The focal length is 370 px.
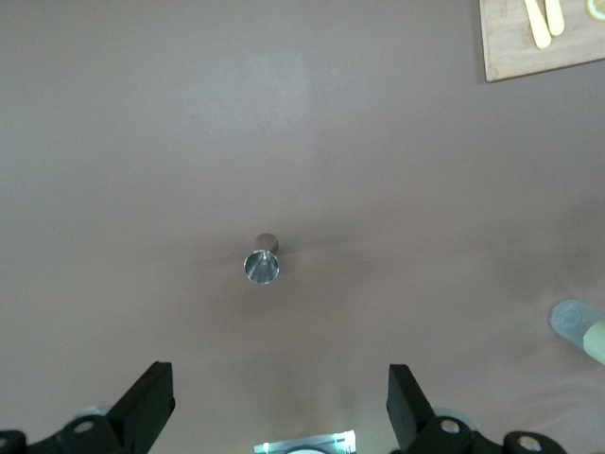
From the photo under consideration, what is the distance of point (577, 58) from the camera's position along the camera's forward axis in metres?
0.558

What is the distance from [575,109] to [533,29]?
152 millimetres

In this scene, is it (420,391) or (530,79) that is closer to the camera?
(420,391)

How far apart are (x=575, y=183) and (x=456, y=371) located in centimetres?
39.7

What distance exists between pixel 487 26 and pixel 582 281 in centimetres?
47.9

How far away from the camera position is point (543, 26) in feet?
1.767

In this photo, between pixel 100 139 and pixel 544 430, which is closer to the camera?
pixel 100 139

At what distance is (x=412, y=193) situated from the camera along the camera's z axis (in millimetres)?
606

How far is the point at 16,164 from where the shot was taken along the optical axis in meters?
0.551

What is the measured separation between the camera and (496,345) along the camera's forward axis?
0.685 metres

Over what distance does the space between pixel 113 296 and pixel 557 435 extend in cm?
90.0

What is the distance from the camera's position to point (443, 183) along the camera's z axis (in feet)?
1.987

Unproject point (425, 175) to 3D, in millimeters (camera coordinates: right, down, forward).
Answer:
(197, -91, 601)

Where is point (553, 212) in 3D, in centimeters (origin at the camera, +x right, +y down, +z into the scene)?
(43.0, -3.3, 63.1)

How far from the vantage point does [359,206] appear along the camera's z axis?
0.605 m

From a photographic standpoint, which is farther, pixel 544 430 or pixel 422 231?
pixel 544 430

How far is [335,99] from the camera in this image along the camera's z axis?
56.4cm
